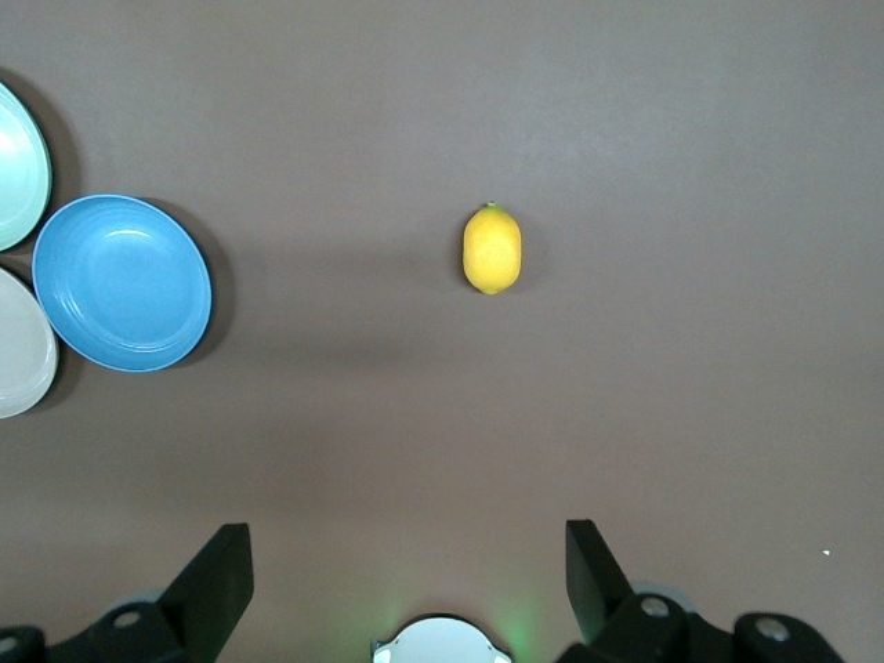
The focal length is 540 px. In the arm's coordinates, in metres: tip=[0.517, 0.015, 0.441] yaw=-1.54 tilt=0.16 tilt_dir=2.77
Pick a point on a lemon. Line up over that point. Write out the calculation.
Lemon: at (492, 235)
Going straight down, the gripper lands at: (456, 283)
Gap right in the picture ≈ 0.038 m
Gap up in the picture ≈ 0.057 m
Picture right, in the arm's axes = (cos(yaw), sin(yaw)) = (cos(-1.54), sin(-1.54)) = (0.031, -1.000)
Picture up, in the arm's axes = (-sin(yaw), cos(yaw)) = (1.000, 0.031)
Move = gap right × picture right + gap up × picture up = 0.038 × (0.031, -1.000) + 0.057 × (1.000, 0.031) = (0.058, -0.036) m
New position = tip + move = (0.517, 0.015) + (0.058, -0.036) = (0.575, -0.021) m
Length of the move = √(0.058² + (-0.036)²) = 0.068 m
Lined up already (within 0.02 m)? 0.068 ≥ 0.02, so no
